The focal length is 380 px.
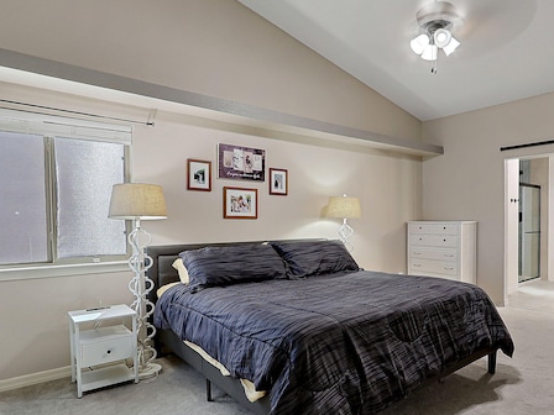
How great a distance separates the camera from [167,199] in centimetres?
360

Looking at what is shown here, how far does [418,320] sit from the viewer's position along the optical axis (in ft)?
7.22

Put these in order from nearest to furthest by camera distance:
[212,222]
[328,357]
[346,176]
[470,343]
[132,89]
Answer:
[328,357] < [470,343] < [132,89] < [212,222] < [346,176]

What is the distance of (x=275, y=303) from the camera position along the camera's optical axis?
2353mm

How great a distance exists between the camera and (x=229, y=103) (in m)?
3.62

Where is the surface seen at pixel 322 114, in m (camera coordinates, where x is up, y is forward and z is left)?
(1.12, 4.56, -0.56)

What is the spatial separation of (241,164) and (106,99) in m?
1.32

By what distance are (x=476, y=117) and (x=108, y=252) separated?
472cm

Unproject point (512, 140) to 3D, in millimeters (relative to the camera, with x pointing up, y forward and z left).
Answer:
(863, 4573, -3013)

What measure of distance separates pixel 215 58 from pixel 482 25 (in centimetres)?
255

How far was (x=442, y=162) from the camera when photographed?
5414 millimetres

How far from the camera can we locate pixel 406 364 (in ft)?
6.66

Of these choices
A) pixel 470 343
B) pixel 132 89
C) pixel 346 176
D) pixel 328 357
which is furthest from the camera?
pixel 346 176

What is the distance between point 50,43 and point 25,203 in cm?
120

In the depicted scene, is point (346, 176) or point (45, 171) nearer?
point (45, 171)

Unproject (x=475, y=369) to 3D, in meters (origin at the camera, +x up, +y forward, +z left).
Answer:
(-1.27, 2.76, -1.55)

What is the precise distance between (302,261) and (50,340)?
6.88ft

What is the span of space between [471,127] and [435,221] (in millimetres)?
1386

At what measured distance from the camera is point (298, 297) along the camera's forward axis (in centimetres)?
255

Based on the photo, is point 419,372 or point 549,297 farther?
point 549,297

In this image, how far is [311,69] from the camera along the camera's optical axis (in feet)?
14.8

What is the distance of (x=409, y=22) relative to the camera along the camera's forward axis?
11.8 ft
